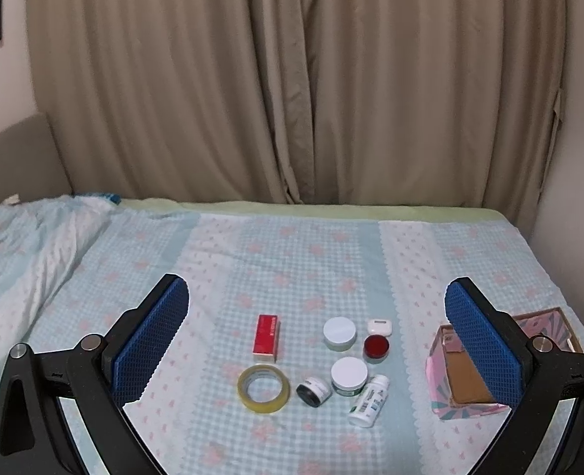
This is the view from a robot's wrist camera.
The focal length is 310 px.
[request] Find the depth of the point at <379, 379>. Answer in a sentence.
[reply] The point at <379, 379> has a depth from the camera of 511 mm.
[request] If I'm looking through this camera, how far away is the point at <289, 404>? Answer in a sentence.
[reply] Measured from the camera, the point at <289, 404> is 520 mm away.
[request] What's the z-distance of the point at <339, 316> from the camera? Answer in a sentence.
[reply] The camera sees the point at <339, 316> at a depth of 676 mm.
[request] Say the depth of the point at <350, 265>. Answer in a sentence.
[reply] The camera sees the point at <350, 265> at a depth of 799 mm.
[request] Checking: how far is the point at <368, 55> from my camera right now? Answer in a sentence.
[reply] The depth of the point at <368, 55> is 756 mm.
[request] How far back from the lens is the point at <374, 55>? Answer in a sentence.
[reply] The camera sees the point at <374, 55> at a depth of 742 mm.
